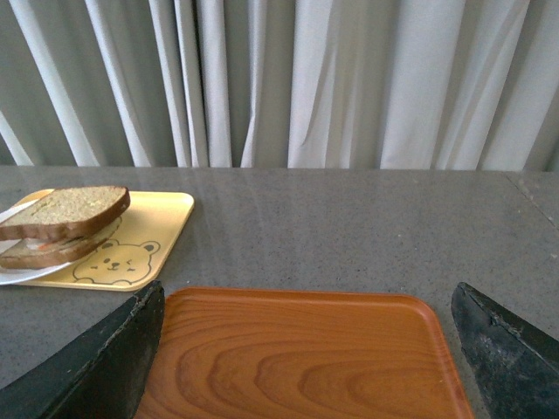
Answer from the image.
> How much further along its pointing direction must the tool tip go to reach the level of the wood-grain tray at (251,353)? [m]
0.155 meters.
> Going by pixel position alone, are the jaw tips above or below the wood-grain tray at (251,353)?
Above.
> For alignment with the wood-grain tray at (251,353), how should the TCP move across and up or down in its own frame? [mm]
Left by 37 millimeters and down by 227 millimeters.
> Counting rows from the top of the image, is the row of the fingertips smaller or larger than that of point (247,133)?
Larger.
